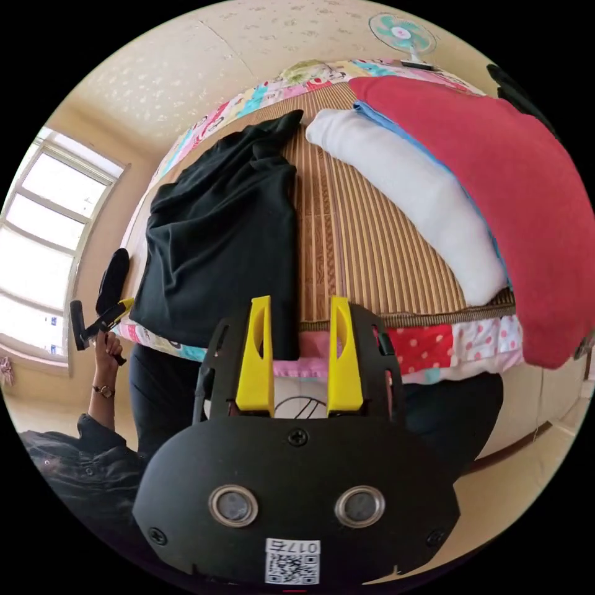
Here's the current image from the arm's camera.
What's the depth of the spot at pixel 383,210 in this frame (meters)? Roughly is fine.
~0.17 meters
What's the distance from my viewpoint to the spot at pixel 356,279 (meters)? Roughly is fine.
~0.17 meters
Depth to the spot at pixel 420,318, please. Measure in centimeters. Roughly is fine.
~14 centimeters
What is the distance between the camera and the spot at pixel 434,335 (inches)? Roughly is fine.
~5 inches
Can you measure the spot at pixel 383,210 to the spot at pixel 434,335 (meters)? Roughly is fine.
~0.15 meters
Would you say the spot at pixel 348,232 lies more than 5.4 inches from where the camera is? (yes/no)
yes
